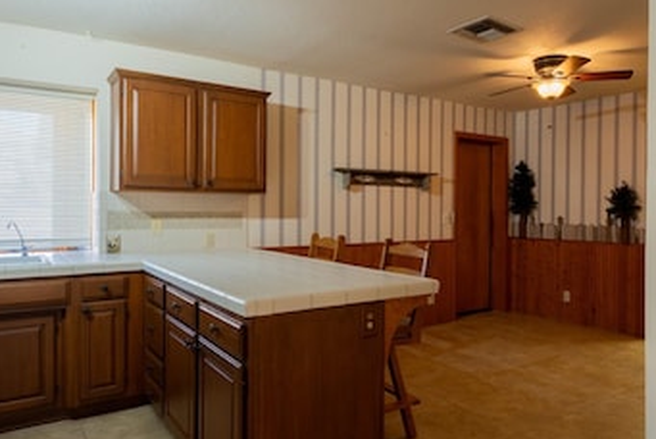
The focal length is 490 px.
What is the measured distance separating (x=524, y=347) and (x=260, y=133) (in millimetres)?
2906

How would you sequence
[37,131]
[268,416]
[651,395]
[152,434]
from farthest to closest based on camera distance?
[37,131]
[152,434]
[268,416]
[651,395]

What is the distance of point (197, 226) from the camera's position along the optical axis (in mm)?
3886

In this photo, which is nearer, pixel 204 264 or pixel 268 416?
pixel 268 416

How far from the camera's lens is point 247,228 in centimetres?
413

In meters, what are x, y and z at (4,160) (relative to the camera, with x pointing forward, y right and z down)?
(3.36, -2.12, -0.39)

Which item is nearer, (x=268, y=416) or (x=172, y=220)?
(x=268, y=416)

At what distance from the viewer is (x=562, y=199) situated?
5.42 metres

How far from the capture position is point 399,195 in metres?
5.04

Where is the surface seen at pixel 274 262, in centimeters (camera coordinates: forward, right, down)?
(291, -31, 25)

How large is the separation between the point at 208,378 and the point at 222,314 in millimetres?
319

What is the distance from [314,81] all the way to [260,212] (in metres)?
1.29

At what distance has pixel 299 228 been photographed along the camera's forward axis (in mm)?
4405

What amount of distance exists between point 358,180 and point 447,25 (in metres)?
1.91

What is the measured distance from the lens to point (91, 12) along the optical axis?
302 centimetres

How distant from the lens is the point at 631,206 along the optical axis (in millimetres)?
4697

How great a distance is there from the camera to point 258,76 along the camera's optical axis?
4141 mm

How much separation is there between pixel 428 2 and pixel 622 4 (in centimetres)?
109

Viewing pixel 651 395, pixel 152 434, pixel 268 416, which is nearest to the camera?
pixel 651 395

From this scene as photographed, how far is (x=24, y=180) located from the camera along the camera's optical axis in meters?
3.42

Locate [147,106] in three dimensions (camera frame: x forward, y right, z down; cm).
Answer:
(328, -118, -74)

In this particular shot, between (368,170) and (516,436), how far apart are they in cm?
278

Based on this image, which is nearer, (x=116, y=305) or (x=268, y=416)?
(x=268, y=416)
